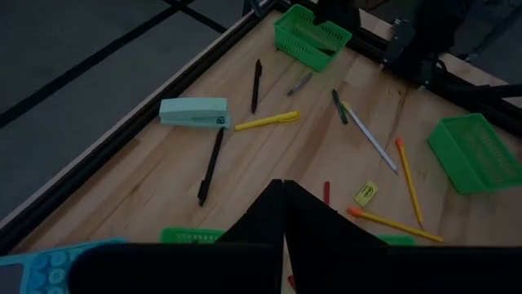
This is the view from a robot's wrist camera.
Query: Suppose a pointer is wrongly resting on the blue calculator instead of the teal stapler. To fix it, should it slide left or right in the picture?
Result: right
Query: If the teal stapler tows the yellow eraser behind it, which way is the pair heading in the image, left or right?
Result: left
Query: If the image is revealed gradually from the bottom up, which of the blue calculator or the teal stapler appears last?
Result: the teal stapler
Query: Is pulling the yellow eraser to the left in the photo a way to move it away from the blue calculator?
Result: no
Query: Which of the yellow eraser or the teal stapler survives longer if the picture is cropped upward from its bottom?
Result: the teal stapler
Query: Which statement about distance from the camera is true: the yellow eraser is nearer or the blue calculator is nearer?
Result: the blue calculator is nearer
